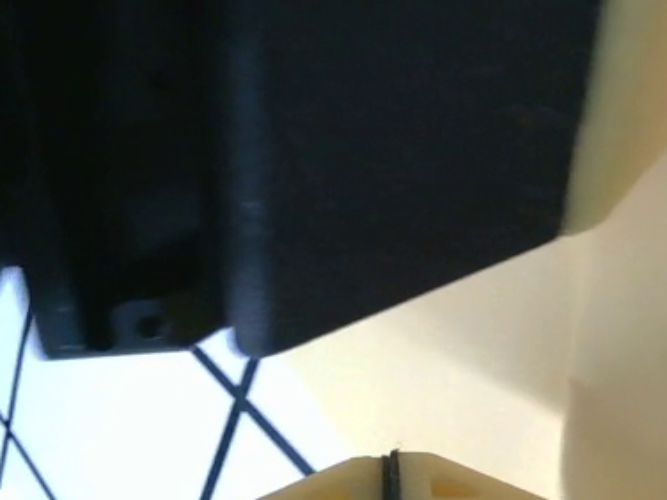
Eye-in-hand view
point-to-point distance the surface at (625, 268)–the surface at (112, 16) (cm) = 7.6
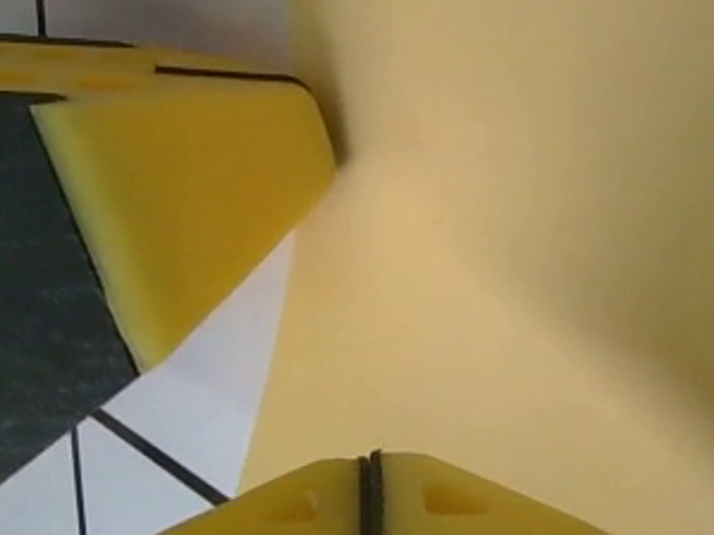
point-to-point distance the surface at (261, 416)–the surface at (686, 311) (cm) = 8.5
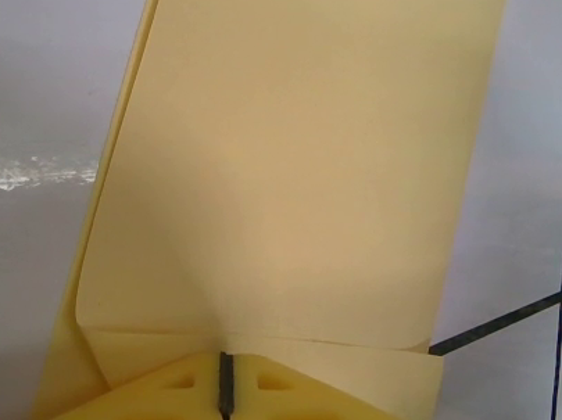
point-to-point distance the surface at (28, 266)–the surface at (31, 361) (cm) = 1.3
